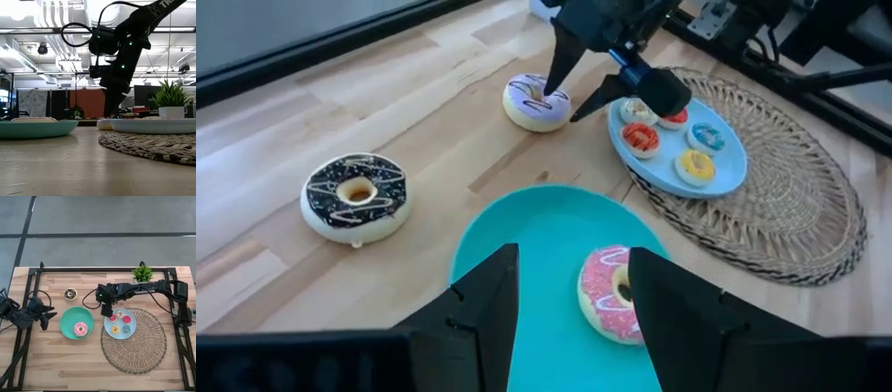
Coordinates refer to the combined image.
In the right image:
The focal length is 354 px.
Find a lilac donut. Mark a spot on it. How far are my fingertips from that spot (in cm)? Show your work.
Where the fingertips would meet: at (579, 263), depth ≈ 11.0 cm
Lilac donut: at (535, 103), depth ≈ 38.9 cm
Forward = object depth − fingertip depth = 38.9 − 11.0 = 27.9 cm
Right of the fingertips ≈ -2.2 cm
Down from the fingertips ≈ -12.7 cm
Straight-line distance = √(forward² + right² + down²) = √(27.9² + (-2.2)² + (-12.7)²) = 30.7 cm
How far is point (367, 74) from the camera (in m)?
0.394
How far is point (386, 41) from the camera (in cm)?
43.0
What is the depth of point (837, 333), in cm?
33.3
